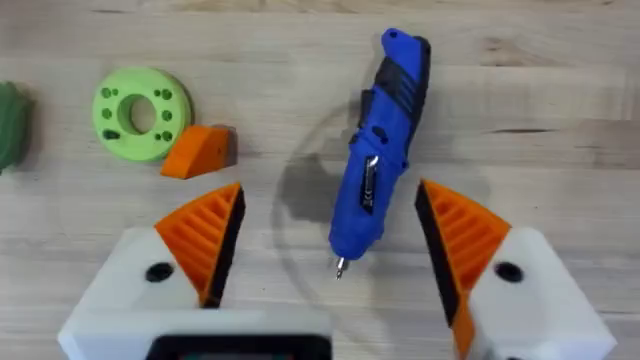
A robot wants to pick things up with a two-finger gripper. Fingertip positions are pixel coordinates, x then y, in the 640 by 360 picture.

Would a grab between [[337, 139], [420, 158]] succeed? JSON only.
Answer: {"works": true}

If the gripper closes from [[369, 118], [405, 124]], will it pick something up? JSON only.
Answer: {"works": false, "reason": "too_narrow"}

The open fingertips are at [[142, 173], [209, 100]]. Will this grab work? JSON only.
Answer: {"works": false, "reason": "slips"}

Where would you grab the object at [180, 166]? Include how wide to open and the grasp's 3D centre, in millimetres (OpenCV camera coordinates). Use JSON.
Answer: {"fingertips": [[154, 150], [232, 162]], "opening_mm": 66, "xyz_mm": [-108, -15, 301]}

